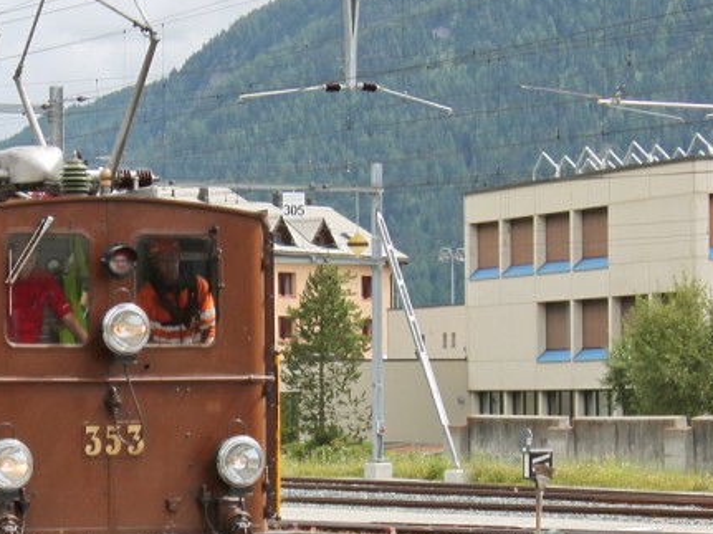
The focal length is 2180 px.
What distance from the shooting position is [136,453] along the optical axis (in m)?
13.6

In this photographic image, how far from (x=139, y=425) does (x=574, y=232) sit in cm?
6690

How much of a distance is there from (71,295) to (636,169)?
62.2 meters

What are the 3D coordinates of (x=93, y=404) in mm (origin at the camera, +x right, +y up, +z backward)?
(-1625, -849, -13456)

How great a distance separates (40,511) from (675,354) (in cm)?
5440

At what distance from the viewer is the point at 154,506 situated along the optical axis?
13615 millimetres

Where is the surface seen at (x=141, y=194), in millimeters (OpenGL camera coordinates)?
(-1383, 472, -14074)

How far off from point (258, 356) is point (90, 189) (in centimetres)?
155

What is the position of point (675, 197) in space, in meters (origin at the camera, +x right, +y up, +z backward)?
(10.48, 2.26, -74.16)

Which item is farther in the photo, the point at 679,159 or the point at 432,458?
the point at 679,159

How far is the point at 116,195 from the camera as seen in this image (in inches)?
537

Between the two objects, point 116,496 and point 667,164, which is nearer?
point 116,496

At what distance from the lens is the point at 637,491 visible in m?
39.9

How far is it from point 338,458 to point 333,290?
10844 mm

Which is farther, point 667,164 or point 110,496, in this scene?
point 667,164

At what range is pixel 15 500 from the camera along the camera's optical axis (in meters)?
13.0

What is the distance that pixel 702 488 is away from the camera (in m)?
42.0

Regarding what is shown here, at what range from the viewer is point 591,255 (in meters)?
79.2

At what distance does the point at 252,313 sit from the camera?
14.2m

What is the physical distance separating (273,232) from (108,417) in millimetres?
2275

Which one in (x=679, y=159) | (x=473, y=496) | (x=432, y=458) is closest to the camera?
(x=473, y=496)

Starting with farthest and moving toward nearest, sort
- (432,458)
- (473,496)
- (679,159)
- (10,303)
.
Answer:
(679,159) > (432,458) > (473,496) > (10,303)

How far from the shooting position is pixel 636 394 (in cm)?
6739
